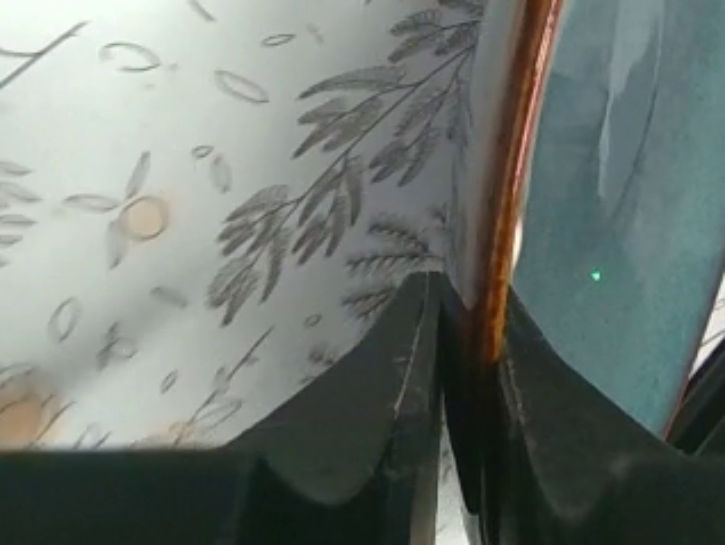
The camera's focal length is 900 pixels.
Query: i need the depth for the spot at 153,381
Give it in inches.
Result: 8.0 inches
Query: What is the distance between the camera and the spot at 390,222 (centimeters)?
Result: 22.6 centimeters
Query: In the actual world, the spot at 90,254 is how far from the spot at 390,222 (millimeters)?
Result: 72 millimeters
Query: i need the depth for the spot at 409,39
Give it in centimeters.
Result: 21.6 centimeters
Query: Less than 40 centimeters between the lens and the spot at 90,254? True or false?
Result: true
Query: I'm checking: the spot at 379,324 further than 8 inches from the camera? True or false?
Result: false
